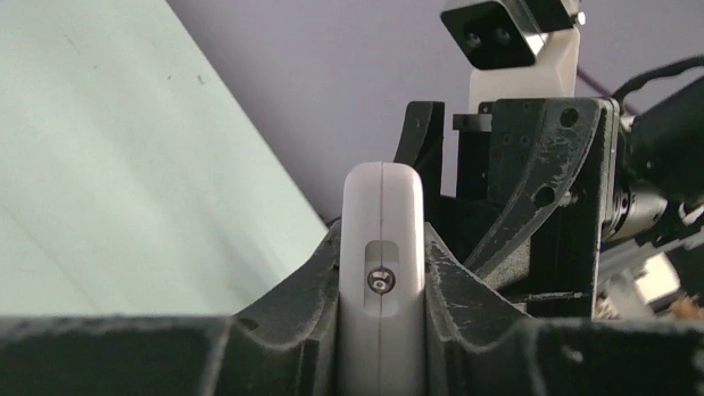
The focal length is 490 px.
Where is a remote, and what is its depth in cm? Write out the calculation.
Position in the image: (383, 225)
Edge pixels: (339, 299), (422, 299)
Size in the image = 422 − 339 = 83 px
Real size ≈ 1.5 cm
Distance from the camera = focal length × real size ÷ size in the image = 490 × 1.5 ÷ 83 = 8.9 cm
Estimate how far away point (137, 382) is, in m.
0.033
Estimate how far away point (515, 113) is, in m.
0.227
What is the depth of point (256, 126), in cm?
84.7
